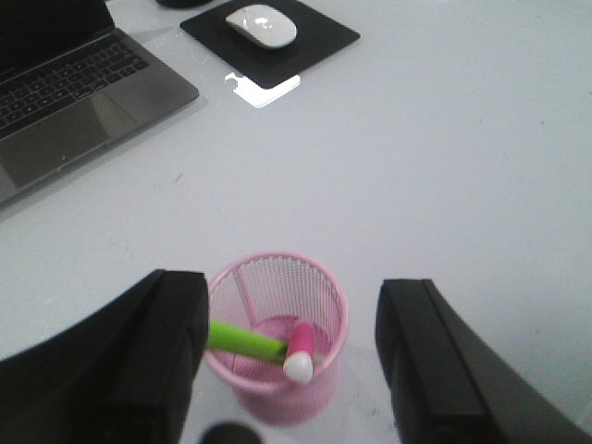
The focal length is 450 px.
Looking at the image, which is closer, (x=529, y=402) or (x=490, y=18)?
(x=529, y=402)

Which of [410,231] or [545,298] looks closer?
[545,298]

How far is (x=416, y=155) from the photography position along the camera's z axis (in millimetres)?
463

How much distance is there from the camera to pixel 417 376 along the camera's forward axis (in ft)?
0.26

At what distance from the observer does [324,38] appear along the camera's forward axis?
23.55 inches

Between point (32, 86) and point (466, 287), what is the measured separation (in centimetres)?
54.2

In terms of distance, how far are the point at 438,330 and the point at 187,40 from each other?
609 millimetres

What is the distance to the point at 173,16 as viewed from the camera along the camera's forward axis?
26.18 inches

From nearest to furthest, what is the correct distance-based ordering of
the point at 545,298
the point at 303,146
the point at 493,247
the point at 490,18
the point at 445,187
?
the point at 545,298
the point at 493,247
the point at 445,187
the point at 303,146
the point at 490,18

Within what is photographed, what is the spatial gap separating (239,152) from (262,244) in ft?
0.40

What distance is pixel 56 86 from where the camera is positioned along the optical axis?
0.56 m

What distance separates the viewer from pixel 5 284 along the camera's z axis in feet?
1.32

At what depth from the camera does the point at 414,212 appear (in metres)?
0.42

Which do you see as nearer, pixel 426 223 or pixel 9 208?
pixel 426 223

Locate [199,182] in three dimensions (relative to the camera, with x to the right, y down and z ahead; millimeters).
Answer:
(-99, -19, 460)

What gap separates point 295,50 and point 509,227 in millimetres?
341

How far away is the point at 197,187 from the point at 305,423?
243 millimetres

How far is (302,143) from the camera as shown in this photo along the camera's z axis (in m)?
0.48

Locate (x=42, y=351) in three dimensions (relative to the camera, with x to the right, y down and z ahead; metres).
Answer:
(-0.043, 0.025, 0.077)

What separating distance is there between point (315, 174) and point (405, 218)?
10.0 cm

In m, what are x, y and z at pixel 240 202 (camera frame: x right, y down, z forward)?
(-0.055, 0.001, 0.442)

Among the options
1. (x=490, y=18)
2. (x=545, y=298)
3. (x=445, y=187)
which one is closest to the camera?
(x=545, y=298)

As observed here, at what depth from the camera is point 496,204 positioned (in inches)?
16.50
